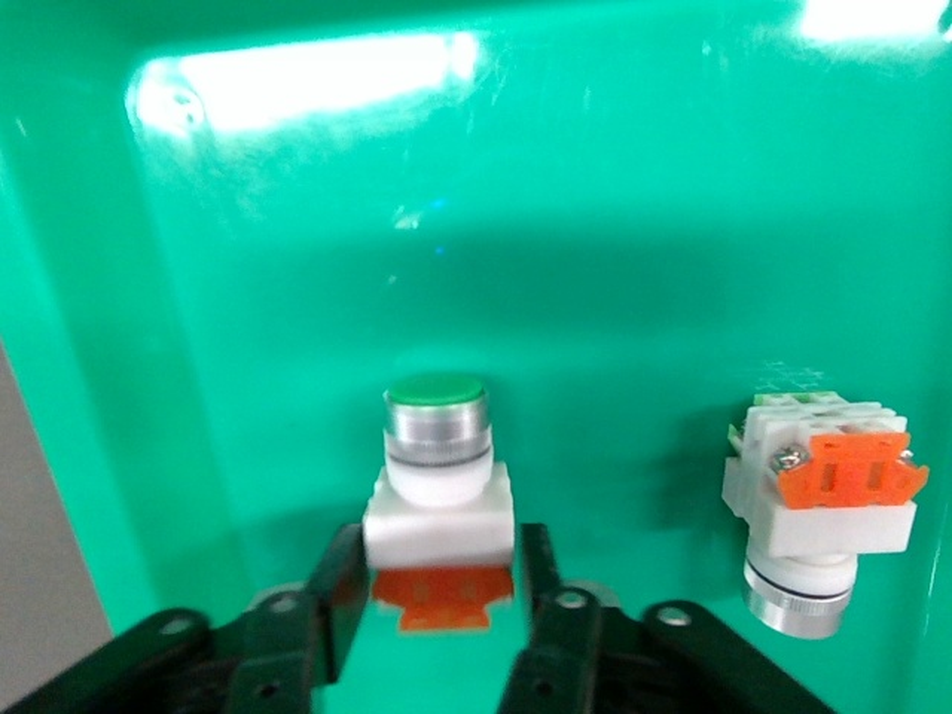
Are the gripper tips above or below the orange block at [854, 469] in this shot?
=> The gripper tips appear below the orange block at [854, 469] in the shot.
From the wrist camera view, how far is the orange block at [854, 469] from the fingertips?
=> From the fingertips, the distance to the orange block at [854, 469] comes to 11.1 cm.
